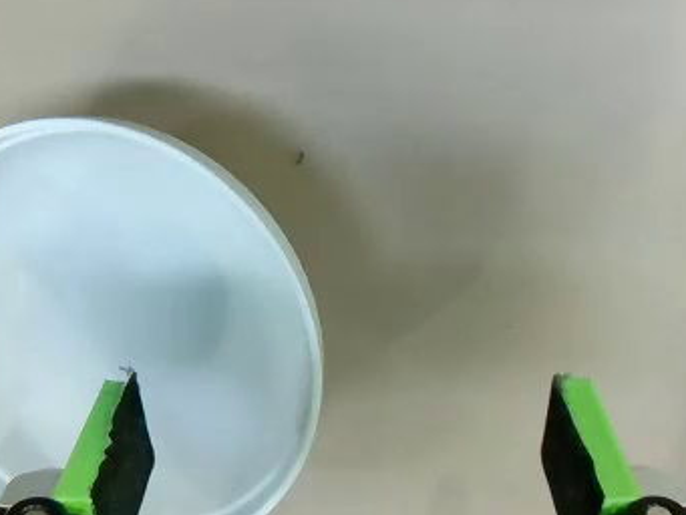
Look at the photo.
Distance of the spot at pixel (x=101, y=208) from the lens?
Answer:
19.5 cm.
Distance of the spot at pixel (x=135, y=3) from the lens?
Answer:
18.8 cm.
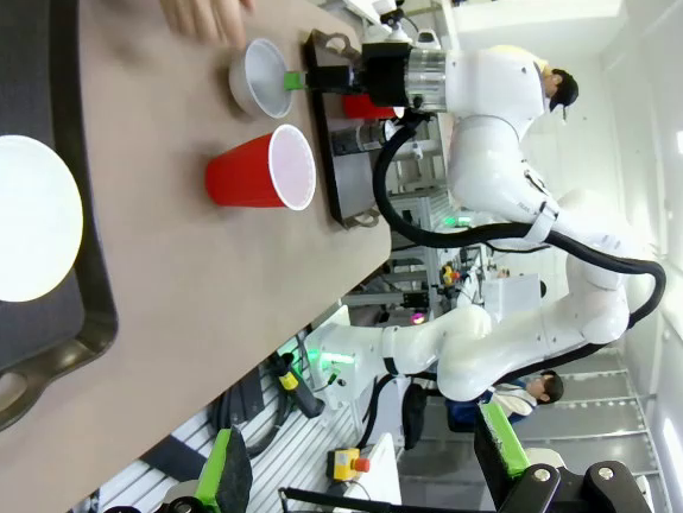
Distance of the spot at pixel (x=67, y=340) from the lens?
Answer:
33.2 cm.
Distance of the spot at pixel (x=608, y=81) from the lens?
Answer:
375.0 cm.
